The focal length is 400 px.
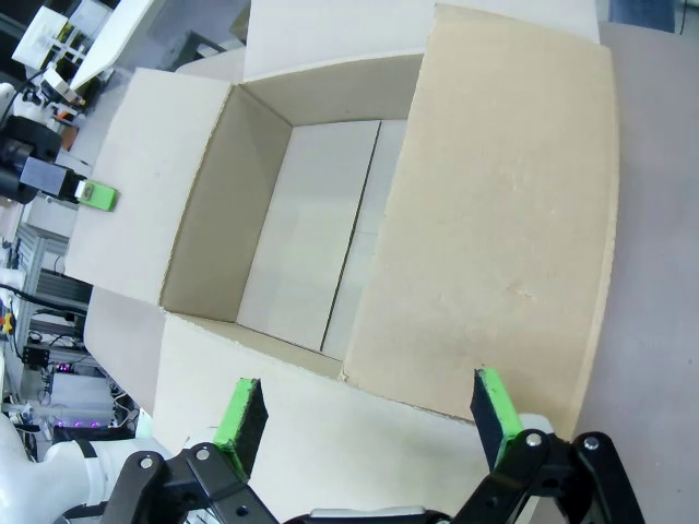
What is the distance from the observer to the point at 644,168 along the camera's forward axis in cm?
25.2

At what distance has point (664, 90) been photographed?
0.247 meters

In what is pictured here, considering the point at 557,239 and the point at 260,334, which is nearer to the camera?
the point at 557,239

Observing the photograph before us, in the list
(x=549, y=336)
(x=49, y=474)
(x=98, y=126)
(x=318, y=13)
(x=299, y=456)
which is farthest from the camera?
(x=98, y=126)

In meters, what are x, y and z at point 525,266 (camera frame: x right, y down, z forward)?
(0.085, -0.002, 0.178)

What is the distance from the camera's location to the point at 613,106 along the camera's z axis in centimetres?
17.8

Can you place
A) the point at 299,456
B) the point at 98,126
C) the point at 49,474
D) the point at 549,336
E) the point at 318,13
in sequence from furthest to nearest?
1. the point at 98,126
2. the point at 49,474
3. the point at 318,13
4. the point at 299,456
5. the point at 549,336

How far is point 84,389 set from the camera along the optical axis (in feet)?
5.625

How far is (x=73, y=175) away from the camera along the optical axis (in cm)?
30.4

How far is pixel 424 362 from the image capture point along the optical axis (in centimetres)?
18.2

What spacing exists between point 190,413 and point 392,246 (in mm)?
240

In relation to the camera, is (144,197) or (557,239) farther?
(144,197)

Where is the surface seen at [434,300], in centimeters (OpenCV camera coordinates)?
(4.0, 1.4, 18.6)

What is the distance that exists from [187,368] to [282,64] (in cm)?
29.5

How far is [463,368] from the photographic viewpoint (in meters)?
0.178

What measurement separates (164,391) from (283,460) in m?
0.159

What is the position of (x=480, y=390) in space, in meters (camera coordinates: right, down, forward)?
(0.045, 0.042, 0.129)

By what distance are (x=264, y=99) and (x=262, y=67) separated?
46mm

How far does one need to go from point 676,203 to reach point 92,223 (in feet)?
1.744

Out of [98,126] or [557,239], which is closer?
[557,239]

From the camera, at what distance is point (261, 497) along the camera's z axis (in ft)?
0.838

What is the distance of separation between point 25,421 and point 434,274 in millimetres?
2179

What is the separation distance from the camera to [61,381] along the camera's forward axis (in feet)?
5.249
